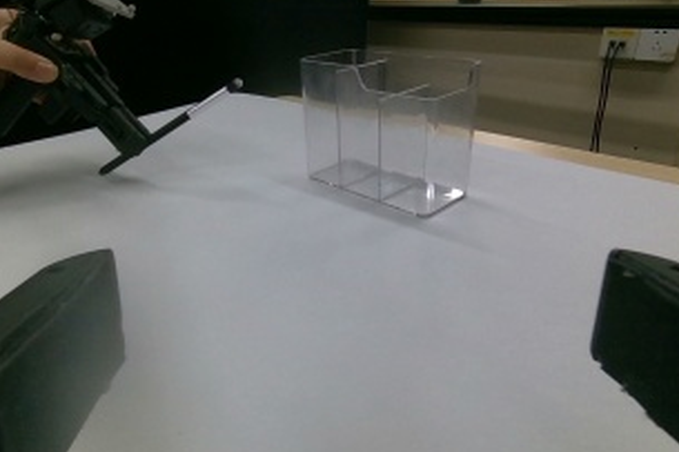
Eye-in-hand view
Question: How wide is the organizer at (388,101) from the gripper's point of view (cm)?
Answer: 12.9 centimeters

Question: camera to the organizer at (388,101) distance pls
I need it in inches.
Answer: 12.9 inches

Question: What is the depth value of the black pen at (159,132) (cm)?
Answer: 43.0 centimeters

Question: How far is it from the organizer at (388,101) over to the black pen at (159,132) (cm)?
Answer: 21.4 centimeters

